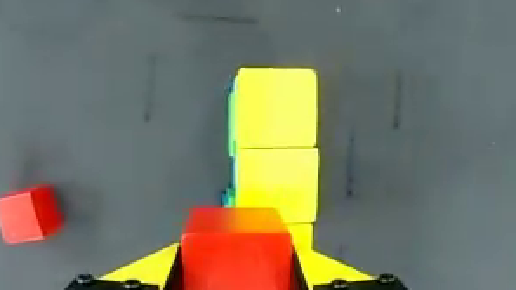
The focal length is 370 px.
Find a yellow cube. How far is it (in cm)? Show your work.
Pixel: (278, 179)
Edge pixels: (235, 185), (317, 185)
Span in the image = 317 - 235 = 82 px
Actual span: about 3.1 cm
Distance = focal length * actual span / span in the image = 370 * 3.1 / 82 = 14.0 cm
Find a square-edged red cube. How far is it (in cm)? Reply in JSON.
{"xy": [26, 214], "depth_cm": 18.2}
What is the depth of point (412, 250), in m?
0.232
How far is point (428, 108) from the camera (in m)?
0.233
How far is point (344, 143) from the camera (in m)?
0.228
